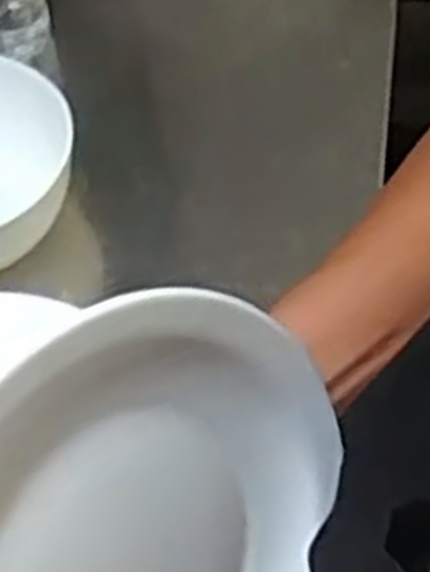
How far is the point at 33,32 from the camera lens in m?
0.940

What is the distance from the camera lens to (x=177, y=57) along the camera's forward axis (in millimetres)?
966

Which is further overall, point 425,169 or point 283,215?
point 283,215

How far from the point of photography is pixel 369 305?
0.462 m

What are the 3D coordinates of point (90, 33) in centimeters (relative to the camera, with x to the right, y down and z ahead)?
(-10.9, -22.0, 96.5)

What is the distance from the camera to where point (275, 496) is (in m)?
0.402

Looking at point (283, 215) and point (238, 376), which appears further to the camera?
point (283, 215)

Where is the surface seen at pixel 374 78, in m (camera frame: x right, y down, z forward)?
(0.137, -0.178, 0.943)

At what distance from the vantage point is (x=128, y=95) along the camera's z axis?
3.063 ft

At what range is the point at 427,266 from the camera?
18.38 inches

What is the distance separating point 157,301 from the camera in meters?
0.338

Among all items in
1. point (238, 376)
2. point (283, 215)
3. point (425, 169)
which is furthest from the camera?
point (283, 215)

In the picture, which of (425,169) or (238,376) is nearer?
(238,376)

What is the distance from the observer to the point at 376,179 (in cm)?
86.4

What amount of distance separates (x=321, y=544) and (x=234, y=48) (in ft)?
2.120

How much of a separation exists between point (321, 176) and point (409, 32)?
19.6 centimetres

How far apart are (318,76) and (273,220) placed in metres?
0.179

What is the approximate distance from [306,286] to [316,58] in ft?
1.783

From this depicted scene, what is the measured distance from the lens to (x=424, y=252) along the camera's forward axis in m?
0.468

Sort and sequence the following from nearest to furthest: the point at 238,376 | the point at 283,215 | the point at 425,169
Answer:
the point at 238,376 → the point at 425,169 → the point at 283,215

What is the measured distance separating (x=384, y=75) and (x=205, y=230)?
0.775 ft

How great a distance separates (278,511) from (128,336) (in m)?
0.108

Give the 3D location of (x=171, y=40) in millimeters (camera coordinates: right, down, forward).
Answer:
(-39, -217, 976)
